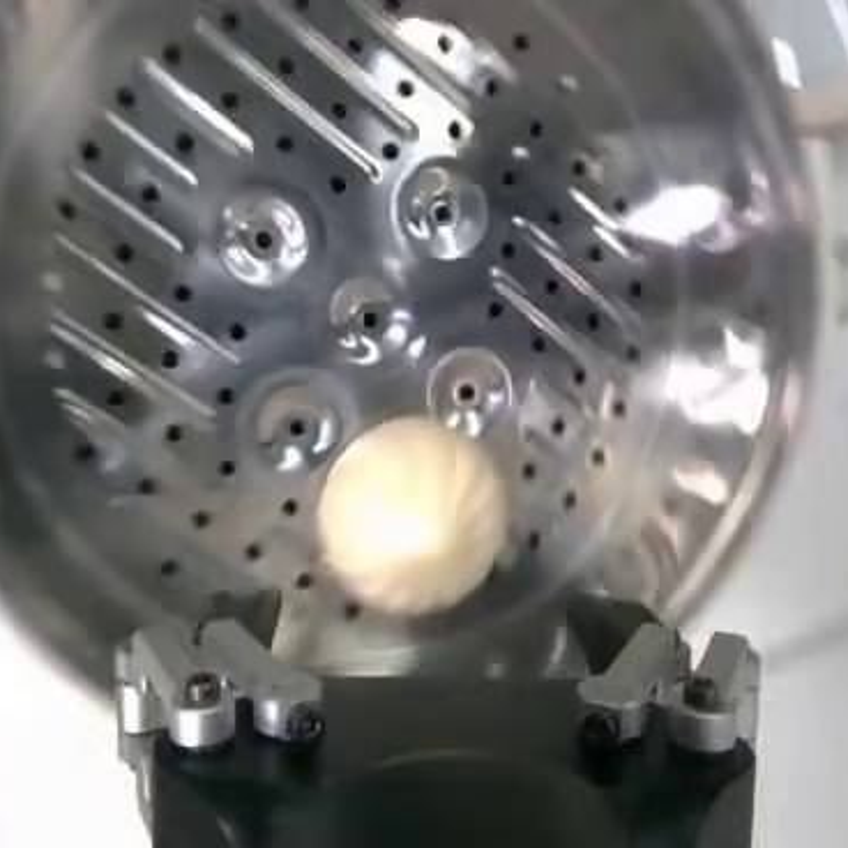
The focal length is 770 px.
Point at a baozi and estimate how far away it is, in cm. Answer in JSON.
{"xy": [413, 517], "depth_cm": 27.8}
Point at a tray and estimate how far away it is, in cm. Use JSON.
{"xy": [339, 233], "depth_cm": 29.9}
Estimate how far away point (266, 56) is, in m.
0.28
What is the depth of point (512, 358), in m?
0.32
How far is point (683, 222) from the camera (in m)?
0.32
